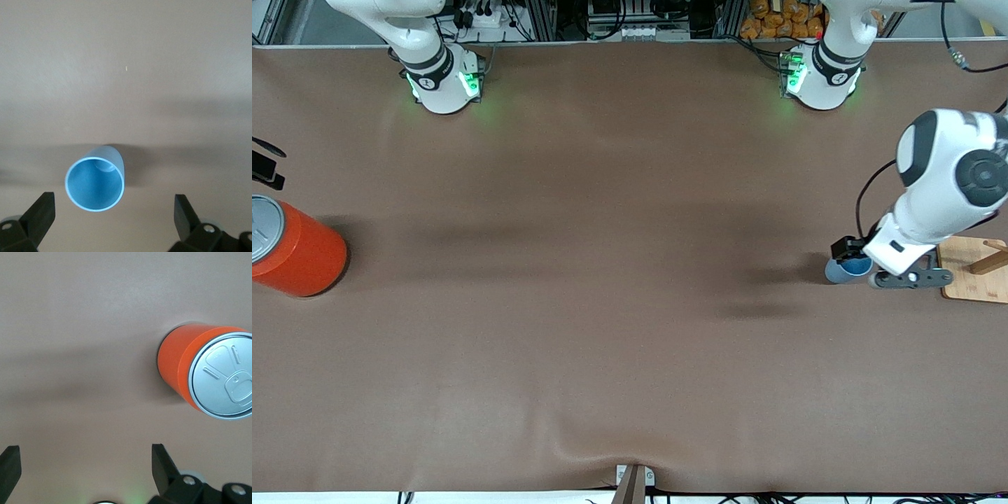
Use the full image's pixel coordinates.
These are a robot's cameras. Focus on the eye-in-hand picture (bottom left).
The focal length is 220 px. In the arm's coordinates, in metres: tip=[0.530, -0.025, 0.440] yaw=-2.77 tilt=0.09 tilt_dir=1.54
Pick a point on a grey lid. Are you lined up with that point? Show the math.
Grey lid: at (235, 376)
Spot straight below the gripper: (101, 355)
Error right in the image ≈ 0.245 m
Error up in the image ≈ -0.008 m
Image right, in the arm's axes = (cos(yaw), sin(yaw)) = (cos(-2.77), sin(-2.77)) = (-0.932, -0.363)
Image up, in the arm's axes = (-sin(yaw), cos(yaw)) = (0.363, -0.932)
Move = error right × image right + error up × image up = 0.245 × (-0.932, -0.363) + (-0.008) × (0.363, -0.932) = (-0.231, -0.081) m
Goal = tip + move = (0.530, -0.025) + (-0.231, -0.081) = (0.299, -0.106) m
Length of the move = √((-0.231)² + (-0.081)²) = 0.245 m
Lined up (within 0.02 m)? 0.245 ≥ 0.02, so no
